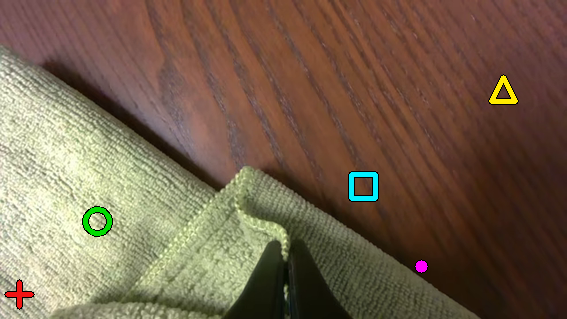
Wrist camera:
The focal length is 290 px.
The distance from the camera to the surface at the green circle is 11.4 centimetres.
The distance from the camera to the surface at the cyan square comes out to 12.4 centimetres.
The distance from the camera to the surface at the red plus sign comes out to 11.5 centimetres.
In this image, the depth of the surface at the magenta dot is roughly 12.0 centimetres.
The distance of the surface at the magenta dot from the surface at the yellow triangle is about 8.6 centimetres.
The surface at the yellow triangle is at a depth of 12.6 centimetres.
